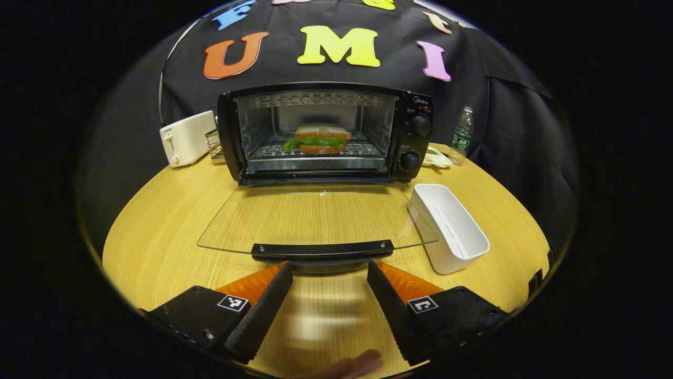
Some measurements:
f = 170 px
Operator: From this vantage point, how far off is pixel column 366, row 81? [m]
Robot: 0.488 meters
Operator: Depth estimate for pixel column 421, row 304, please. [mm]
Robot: 60 millimeters
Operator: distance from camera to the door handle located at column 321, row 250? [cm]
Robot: 13.9 centimeters
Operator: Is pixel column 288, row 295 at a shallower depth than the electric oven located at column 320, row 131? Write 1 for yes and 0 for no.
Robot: 1
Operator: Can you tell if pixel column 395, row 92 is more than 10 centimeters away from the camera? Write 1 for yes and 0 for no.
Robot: 1
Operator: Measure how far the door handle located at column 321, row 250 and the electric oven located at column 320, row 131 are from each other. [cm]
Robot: 21.2 centimeters
